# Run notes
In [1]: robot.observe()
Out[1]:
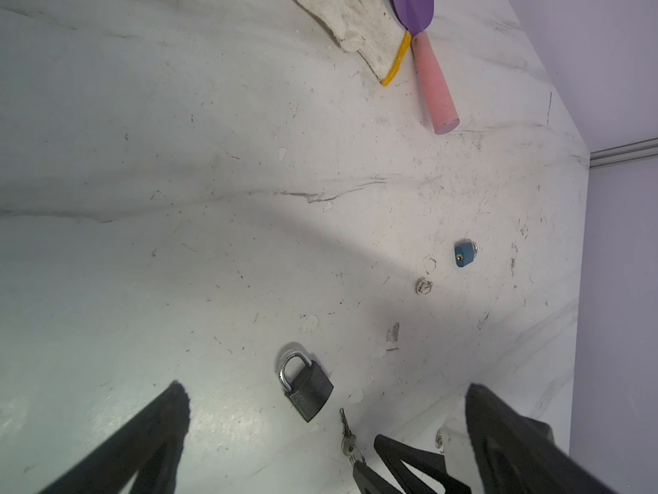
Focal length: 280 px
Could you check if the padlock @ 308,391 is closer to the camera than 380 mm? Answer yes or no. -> Yes.
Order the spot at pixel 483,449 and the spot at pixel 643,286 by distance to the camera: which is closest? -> The spot at pixel 483,449.
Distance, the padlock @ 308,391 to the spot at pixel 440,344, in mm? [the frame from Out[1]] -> 188 mm.
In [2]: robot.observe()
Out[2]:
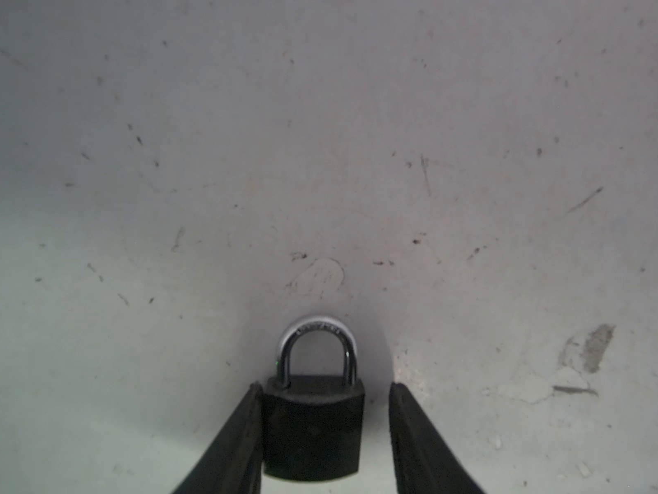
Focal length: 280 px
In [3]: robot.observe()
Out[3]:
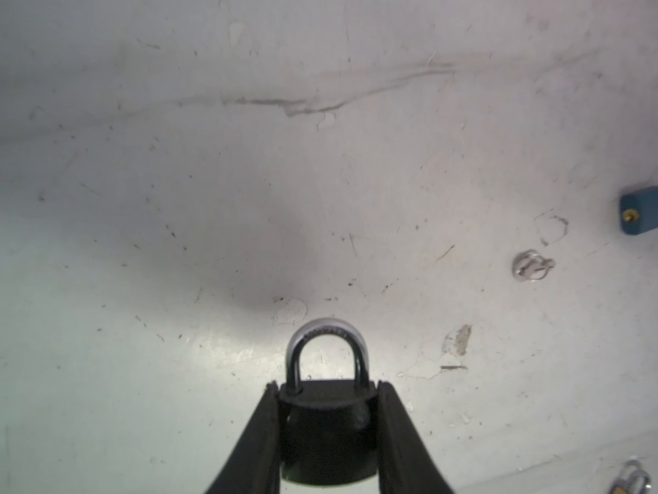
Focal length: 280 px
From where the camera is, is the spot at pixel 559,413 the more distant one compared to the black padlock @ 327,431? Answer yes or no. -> Yes.
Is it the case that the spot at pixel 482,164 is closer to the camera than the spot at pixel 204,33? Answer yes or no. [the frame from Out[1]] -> No.
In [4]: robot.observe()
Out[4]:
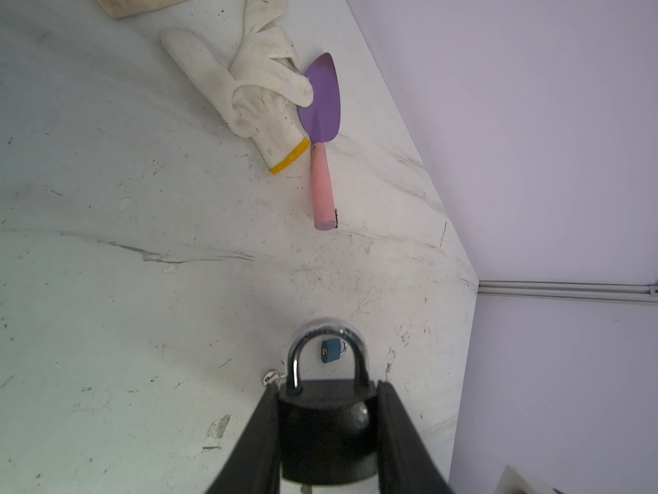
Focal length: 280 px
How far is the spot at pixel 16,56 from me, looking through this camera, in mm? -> 171 mm.
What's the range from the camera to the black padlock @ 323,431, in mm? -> 82 mm.
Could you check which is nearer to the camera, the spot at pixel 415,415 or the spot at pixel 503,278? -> The spot at pixel 415,415.
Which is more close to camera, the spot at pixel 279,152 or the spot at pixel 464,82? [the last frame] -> The spot at pixel 279,152.
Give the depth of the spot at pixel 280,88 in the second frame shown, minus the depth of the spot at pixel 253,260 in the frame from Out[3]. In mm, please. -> -58 mm.
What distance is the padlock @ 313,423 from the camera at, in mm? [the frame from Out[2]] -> 85 mm.
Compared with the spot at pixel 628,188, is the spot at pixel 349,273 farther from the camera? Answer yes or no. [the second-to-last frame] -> No.
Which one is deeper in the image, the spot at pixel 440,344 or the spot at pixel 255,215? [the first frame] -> The spot at pixel 440,344.
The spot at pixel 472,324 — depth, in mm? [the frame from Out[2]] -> 98 mm.
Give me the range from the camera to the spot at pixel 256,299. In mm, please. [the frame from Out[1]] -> 204 mm.
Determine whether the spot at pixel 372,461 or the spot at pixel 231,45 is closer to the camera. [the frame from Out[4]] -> The spot at pixel 372,461.
